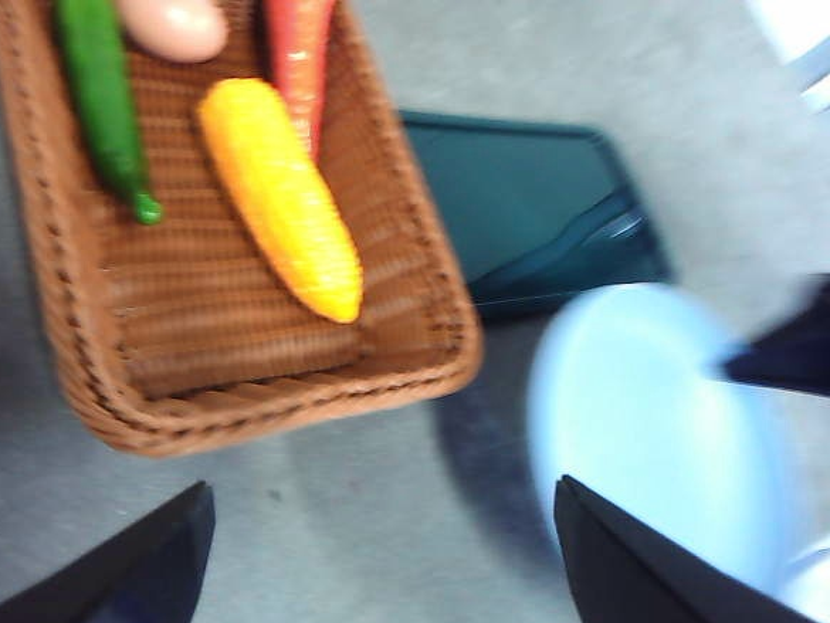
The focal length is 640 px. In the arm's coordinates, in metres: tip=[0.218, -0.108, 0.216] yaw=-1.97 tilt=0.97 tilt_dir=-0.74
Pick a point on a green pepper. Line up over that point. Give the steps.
Green pepper: pixel (87, 21)
Where the gripper would land: (184, 621)
Gap right in the picture ~ -0.100 m
Gap up in the picture ~ 0.261 m
Picture right, in the arm's axes = (cos(yaw), sin(yaw)) = (cos(-1.97), sin(-1.97)) = (-0.389, -0.921)
Picture up, in the arm's axes = (-sin(yaw), cos(yaw)) = (0.921, -0.389)
Move = gap right * picture right + gap up * picture up = -0.100 * (-0.389, -0.921) + 0.261 * (0.921, -0.389) = (0.279, -0.009) m
Target = tip + move = (0.218, -0.108) + (0.279, -0.009) = (0.497, -0.117) m
Length of the move = sqrt(0.279**2 + (-0.009)**2) = 0.279 m
Lined up already (within 0.02 m)? 0.279 >= 0.02, so no
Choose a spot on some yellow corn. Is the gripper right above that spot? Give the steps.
Yellow corn: pixel (270, 176)
Where the gripper would land: (184, 621)
Gap right in the picture ~ -0.002 m
Gap up in the picture ~ 0.198 m
Picture right, in the arm's axes = (cos(yaw), sin(yaw)) = (cos(-1.97), sin(-1.97)) = (-0.389, -0.921)
Picture up, in the arm's axes = (-sin(yaw), cos(yaw)) = (0.921, -0.389)
Move = gap right * picture right + gap up * picture up = -0.002 * (-0.389, -0.921) + 0.198 * (0.921, -0.389) = (0.183, -0.075) m
Target = tip + move = (0.218, -0.108) + (0.183, -0.075) = (0.401, -0.183) m
Length of the move = sqrt(0.183**2 + (-0.075)**2) = 0.198 m
Lined up (within 0.02 m)? 0.198 >= 0.02, so no
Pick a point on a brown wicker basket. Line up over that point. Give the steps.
Brown wicker basket: pixel (187, 354)
Where the gripper would land: (184, 621)
Gap right in the picture ~ -0.021 m
Gap up in the picture ~ 0.116 m
Picture right, in the arm's axes = (cos(yaw), sin(yaw)) = (cos(-1.97), sin(-1.97)) = (-0.389, -0.921)
Picture up, in the arm's axes = (-sin(yaw), cos(yaw)) = (0.921, -0.389)
Move = gap right * picture right + gap up * picture up = -0.021 * (-0.389, -0.921) + 0.116 * (0.921, -0.389) = (0.115, -0.026) m
Target = tip + move = (0.218, -0.108) + (0.115, -0.026) = (0.333, -0.134) m
Length of the move = sqrt(0.115**2 + (-0.026)**2) = 0.118 m
Lined up already (within 0.02 m)? 0.118 >= 0.02, so no
